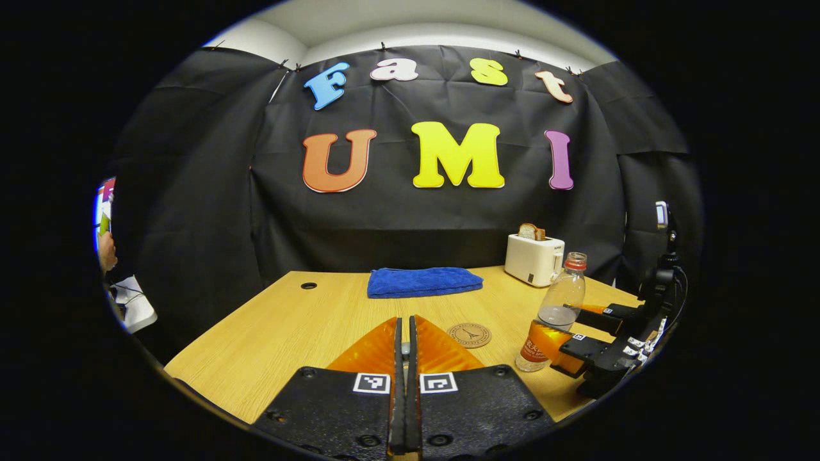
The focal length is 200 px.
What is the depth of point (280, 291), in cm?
51.9
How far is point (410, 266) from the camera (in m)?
0.736
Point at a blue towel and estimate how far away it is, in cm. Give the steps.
Location: (439, 280)
Edges: (368, 283), (482, 281)
Span in pixels = √((482 - 368)² + (283 - 281)²) = 114 px
Real span ≈ 33.5 cm
Distance from the camera = focal length · real span / span in pixels = 200 · 33.5 / 114 = 58.8 cm
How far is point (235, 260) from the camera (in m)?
0.596
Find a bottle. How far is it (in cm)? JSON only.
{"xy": [567, 289], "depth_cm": 17.6}
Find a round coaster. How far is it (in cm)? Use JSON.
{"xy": [471, 333], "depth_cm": 35.2}
